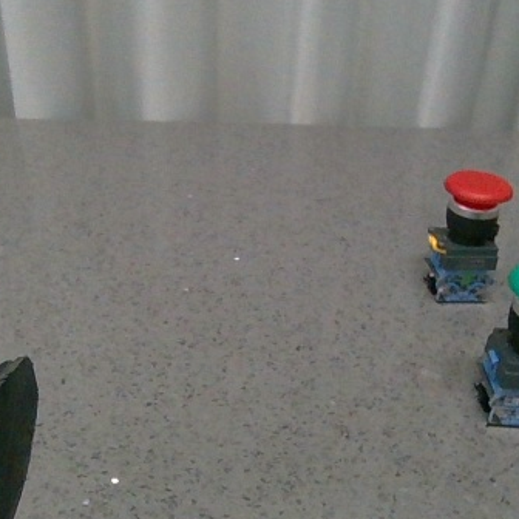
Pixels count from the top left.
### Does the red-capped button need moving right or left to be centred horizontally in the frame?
Left

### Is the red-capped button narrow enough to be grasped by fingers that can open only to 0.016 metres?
No

